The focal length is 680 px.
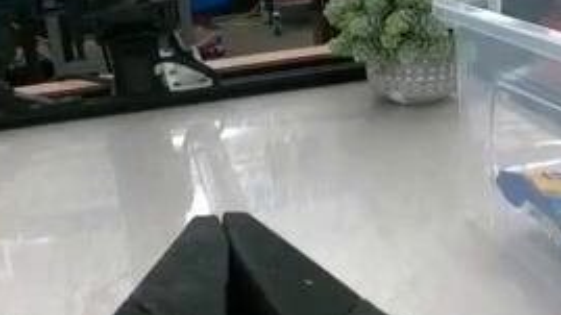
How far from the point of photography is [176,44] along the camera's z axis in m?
0.743

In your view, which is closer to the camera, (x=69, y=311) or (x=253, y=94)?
(x=69, y=311)

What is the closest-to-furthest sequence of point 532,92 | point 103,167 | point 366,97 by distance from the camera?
1. point 532,92
2. point 103,167
3. point 366,97

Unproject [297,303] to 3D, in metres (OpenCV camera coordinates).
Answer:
(0.001, 0.016, 0.075)

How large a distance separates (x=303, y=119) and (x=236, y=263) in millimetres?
599

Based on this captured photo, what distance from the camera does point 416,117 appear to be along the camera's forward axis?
0.672 meters

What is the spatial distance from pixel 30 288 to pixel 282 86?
0.416 metres

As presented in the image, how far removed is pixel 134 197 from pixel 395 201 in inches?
7.92

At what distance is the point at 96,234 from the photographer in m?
0.485

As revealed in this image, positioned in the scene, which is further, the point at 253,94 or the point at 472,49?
the point at 253,94

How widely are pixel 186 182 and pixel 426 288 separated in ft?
0.736

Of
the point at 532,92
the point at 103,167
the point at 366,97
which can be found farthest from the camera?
the point at 366,97

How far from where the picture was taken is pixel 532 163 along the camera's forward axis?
1.409ft

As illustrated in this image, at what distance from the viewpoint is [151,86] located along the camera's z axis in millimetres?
740

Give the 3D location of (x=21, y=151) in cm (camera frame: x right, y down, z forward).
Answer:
(-26.2, -0.6, 65.0)

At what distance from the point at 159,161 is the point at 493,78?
0.297 m

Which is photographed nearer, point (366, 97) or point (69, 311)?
point (69, 311)

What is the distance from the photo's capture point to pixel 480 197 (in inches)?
19.66

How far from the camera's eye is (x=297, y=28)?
12.281 ft

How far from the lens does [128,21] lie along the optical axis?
69.5 centimetres

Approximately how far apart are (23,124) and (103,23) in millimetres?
150

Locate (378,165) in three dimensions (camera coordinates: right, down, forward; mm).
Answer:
(75, 6, 576)

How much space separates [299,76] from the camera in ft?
2.525
